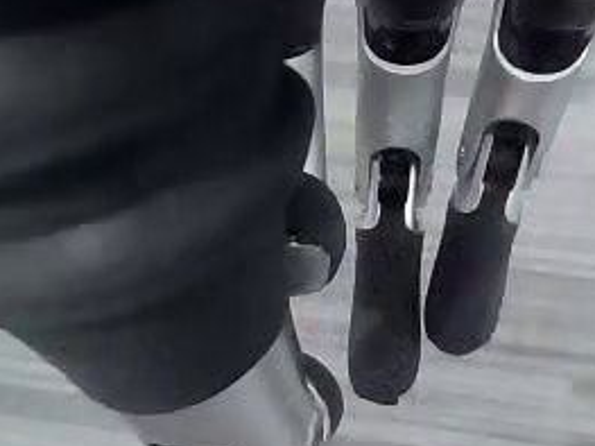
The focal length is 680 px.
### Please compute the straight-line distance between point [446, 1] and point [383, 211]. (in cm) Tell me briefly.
Point [383, 211] lies at a distance from point [446, 1] of about 4.8 centimeters.

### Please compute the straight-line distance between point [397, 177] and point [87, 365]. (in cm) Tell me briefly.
Point [87, 365] lies at a distance from point [397, 177] of about 8.9 centimeters.

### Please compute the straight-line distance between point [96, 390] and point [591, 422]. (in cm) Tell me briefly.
Point [591, 422] lies at a distance from point [96, 390] of about 60.6 centimeters.

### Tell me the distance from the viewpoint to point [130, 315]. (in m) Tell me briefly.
Relative to the camera, point [130, 315] sits at a depth of 0.062 meters.

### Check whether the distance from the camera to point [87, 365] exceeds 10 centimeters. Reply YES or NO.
NO

